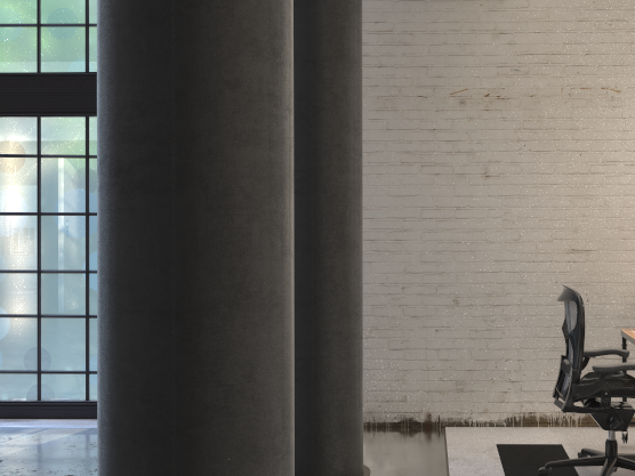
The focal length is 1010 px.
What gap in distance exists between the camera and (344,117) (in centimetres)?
566

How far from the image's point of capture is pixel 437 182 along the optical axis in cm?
697

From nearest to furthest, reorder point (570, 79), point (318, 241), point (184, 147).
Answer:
point (184, 147) → point (318, 241) → point (570, 79)

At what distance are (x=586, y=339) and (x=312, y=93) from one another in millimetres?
2738

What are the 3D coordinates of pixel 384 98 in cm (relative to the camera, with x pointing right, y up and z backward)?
(46, 97, -698)

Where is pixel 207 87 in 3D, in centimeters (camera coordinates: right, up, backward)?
(-27, 38, -256)

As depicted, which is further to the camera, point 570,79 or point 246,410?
point 570,79

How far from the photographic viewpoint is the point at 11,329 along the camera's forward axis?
7.66 meters

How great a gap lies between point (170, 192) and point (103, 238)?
0.84 feet

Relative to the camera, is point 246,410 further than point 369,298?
No

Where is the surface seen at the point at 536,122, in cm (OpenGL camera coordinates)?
(151, 80, -688)

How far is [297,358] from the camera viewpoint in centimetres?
569

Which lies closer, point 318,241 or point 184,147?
point 184,147

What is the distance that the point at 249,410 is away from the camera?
2.63m

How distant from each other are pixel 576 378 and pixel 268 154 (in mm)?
3257

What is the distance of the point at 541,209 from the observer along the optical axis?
6899 mm

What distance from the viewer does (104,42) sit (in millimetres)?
2663

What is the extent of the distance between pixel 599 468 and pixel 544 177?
6.69 feet

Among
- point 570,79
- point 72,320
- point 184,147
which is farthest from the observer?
point 72,320

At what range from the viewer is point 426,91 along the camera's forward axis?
6952 millimetres

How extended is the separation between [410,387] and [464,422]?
1.46ft

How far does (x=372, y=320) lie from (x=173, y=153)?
4.63 m

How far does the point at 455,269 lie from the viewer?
6983mm
